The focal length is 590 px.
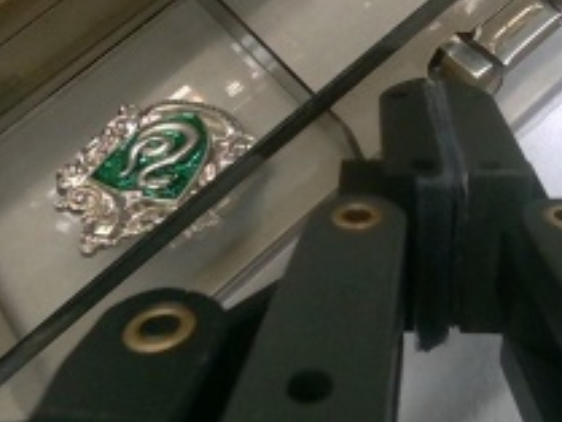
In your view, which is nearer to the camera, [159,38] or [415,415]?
[415,415]

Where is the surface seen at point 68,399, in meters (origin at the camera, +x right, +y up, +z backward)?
(-0.018, -0.016, -0.055)

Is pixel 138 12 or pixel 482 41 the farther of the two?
pixel 138 12

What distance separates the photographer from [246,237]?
116 mm

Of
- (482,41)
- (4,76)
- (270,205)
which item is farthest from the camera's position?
(4,76)

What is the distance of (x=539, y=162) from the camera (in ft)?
0.343

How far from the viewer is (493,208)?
0.238 feet

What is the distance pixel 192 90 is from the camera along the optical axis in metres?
0.136

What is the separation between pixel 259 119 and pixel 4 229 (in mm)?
60

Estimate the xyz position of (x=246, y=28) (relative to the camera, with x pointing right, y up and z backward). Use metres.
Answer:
(-0.007, 0.041, -0.132)

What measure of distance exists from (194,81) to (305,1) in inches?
1.24

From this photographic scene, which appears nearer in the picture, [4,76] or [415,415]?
[415,415]

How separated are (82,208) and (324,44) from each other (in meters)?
0.063

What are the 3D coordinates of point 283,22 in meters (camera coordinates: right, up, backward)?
(0.001, 0.043, -0.135)

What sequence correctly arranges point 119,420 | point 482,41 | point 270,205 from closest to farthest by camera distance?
point 119,420
point 482,41
point 270,205

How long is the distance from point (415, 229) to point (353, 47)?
0.212ft

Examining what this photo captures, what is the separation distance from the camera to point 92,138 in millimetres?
139

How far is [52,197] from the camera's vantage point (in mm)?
138

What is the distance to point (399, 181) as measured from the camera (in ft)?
0.244

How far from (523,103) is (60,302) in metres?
0.101

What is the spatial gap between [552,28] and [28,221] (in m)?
0.115

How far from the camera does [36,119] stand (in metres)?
0.147

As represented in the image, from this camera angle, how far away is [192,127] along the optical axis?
132 mm
